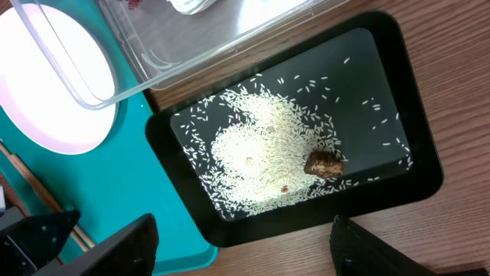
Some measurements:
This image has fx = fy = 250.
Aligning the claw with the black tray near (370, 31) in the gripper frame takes 12.1 centimeters to the right and 6.5 centimeters up.
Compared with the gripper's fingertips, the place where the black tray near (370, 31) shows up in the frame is higher.
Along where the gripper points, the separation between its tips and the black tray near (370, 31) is 18.7 centimeters.
